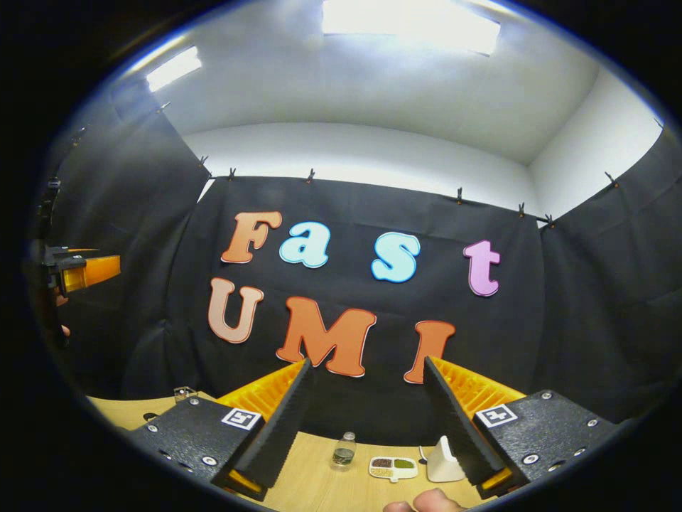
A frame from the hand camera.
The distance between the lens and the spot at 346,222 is 0.770 meters.
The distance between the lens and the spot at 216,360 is 0.643 meters.
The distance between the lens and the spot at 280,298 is 0.699 meters.
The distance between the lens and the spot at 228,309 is 0.703 meters.
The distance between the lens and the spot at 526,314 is 0.584 meters.
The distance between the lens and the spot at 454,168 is 1.418 meters.
